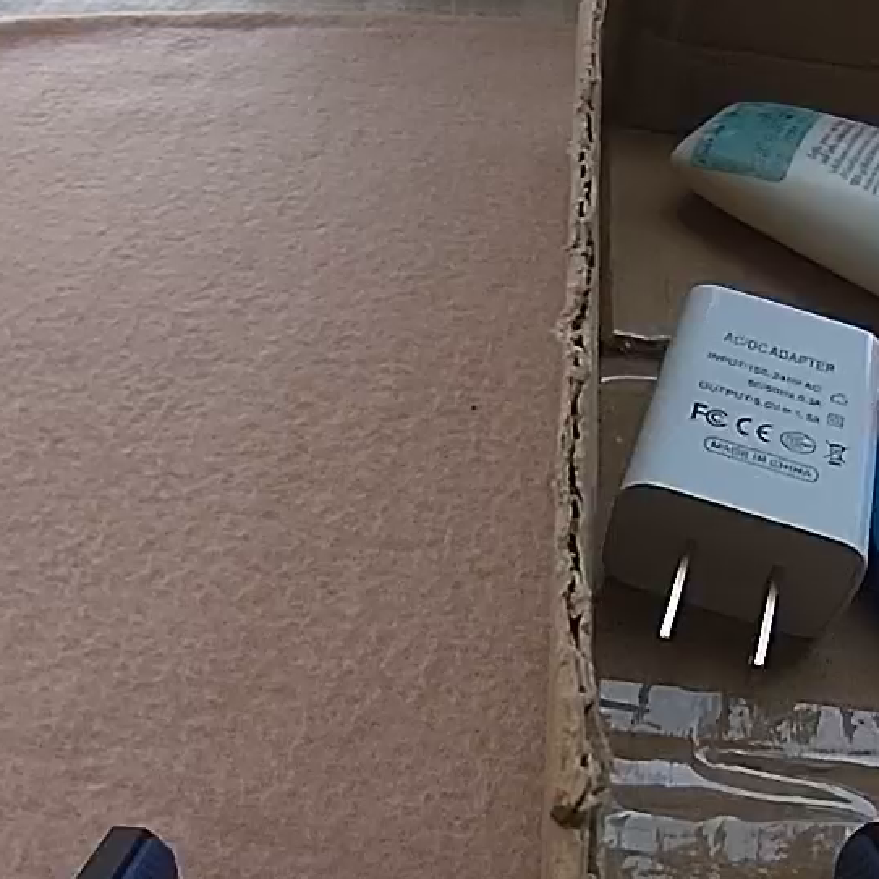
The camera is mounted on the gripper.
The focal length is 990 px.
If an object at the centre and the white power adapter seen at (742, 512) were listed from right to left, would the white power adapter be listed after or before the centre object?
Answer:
Before.
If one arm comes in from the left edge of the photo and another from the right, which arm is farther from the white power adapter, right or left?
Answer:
Left.
